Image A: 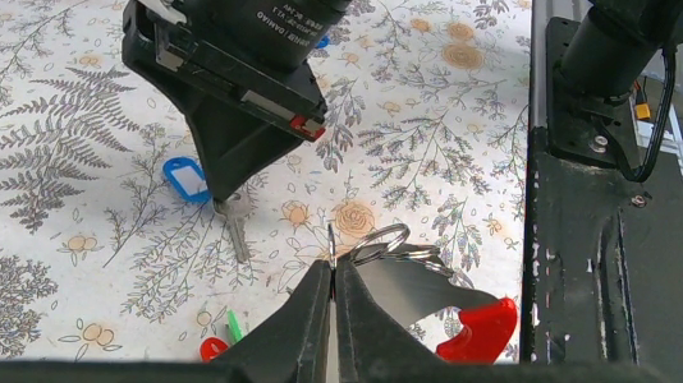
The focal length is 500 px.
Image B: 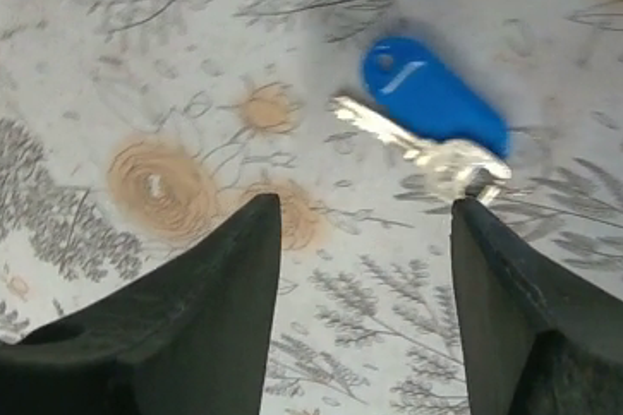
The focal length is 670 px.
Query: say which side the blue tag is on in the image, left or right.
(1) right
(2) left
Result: 1
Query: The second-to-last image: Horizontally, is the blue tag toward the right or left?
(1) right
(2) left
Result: 2
